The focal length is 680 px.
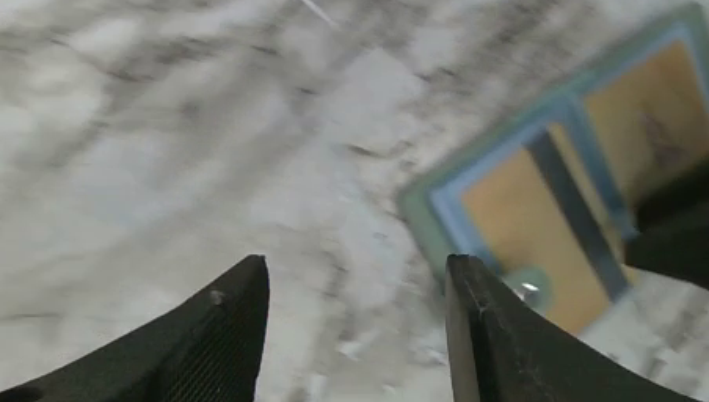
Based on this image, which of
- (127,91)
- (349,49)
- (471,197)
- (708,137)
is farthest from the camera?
(708,137)

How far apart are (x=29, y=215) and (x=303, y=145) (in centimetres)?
9.4

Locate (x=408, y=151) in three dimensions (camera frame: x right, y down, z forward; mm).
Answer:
(21, -19, 265)

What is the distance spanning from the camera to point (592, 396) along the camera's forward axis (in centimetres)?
7.2

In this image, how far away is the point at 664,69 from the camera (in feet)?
0.970

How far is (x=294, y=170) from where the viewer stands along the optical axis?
0.252 m

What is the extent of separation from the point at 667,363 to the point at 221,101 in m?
0.249

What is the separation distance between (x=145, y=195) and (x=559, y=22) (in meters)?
0.178

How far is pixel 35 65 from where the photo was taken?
0.219 meters

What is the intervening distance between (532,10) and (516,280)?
110mm

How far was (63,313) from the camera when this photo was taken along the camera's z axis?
9.23 inches

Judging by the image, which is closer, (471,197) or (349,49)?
(349,49)

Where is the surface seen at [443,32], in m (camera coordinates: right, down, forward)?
(0.035, -0.066, 0.262)

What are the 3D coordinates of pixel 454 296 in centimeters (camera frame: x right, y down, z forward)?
(1.9, 1.8, 12.7)

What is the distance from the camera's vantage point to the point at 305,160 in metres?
0.253

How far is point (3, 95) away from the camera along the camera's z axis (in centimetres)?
21.8

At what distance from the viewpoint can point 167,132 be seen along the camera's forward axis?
0.773ft

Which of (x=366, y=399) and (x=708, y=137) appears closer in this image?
(x=366, y=399)

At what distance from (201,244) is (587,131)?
6.37 inches

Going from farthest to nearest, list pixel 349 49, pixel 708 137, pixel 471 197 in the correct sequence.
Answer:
pixel 708 137 > pixel 471 197 > pixel 349 49

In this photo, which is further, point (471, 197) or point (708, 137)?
point (708, 137)

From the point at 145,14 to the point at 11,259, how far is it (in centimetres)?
9.1

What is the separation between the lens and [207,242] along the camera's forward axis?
0.246 metres
